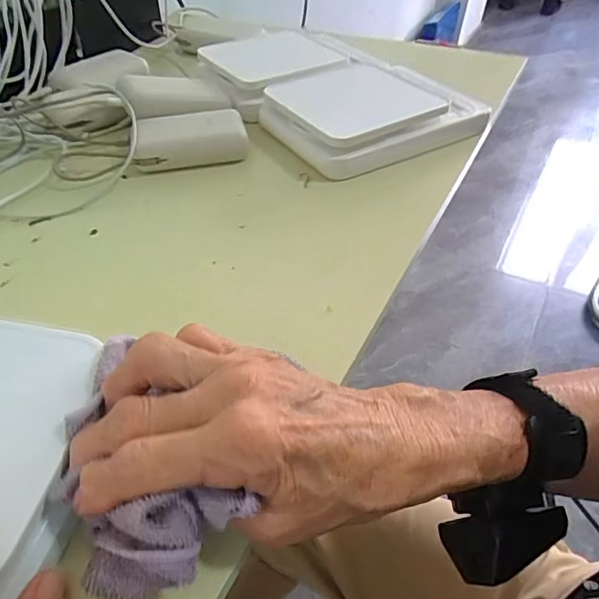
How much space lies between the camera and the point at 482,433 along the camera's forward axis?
22.3 centimetres

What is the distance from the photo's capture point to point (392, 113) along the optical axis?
22.77 inches

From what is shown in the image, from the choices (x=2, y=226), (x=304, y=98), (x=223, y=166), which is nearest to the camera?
(x=2, y=226)

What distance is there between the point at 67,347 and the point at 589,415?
0.268 meters

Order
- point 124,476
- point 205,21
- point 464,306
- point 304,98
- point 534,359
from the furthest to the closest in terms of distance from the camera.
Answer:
point 464,306 → point 534,359 → point 205,21 → point 304,98 → point 124,476

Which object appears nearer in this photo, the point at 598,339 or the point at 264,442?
the point at 264,442

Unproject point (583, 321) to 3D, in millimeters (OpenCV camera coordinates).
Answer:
(733, 67, 1370)

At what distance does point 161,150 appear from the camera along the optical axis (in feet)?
1.400

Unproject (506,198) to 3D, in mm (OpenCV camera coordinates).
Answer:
(754, -358, 1966)

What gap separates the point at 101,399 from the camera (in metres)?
0.210

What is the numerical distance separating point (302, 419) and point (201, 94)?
409 millimetres

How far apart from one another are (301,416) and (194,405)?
0.042 m

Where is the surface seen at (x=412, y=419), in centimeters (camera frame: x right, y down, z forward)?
(4.9, 5.4, 21.7)

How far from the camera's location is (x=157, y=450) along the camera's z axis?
0.551ft

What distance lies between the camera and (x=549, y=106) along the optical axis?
2342 millimetres

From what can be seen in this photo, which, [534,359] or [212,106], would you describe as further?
[534,359]

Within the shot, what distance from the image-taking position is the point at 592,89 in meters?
2.454

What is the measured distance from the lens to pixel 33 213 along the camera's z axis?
385 millimetres

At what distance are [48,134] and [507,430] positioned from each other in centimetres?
46.4

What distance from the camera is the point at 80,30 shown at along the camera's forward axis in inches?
22.58

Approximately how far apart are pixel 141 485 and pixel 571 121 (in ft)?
8.377

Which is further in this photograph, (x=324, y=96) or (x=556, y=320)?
(x=556, y=320)

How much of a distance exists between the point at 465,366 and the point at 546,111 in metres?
1.569
